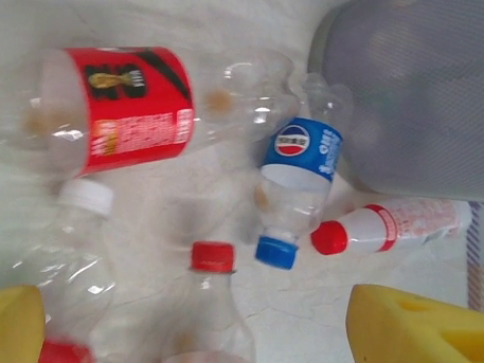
### Suppose something hits the red-capped bottle at x=209, y=352 on the side next to the white-labelled yoghurt-drink plastic bottle at x=408, y=222. Does the red-capped bottle at x=209, y=352 move left or right in the image?
Options: right | left
left

### If the gripper's shell got scuffed by the white-labelled yoghurt-drink plastic bottle at x=408, y=222, which side, left or right in the camera's view, would the scuff least likely be on?
Options: left | right
left

